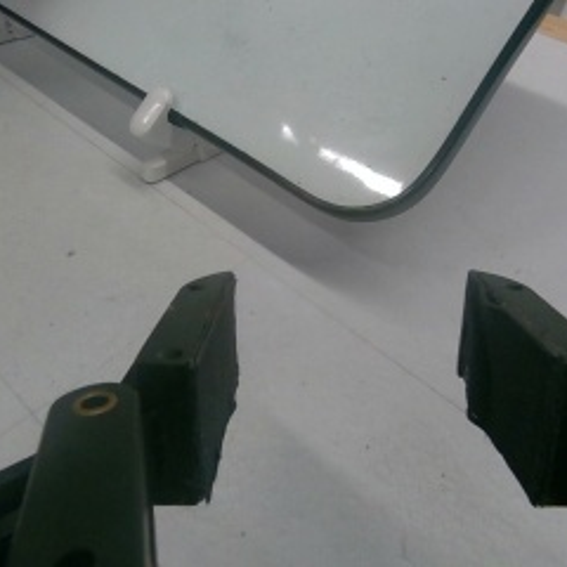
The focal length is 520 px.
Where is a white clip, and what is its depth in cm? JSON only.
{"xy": [187, 150], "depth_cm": 23.1}
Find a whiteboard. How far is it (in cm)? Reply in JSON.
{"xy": [336, 88], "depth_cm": 18.4}
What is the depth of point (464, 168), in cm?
25.2
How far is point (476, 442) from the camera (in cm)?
15.9
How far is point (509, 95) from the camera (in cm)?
30.0
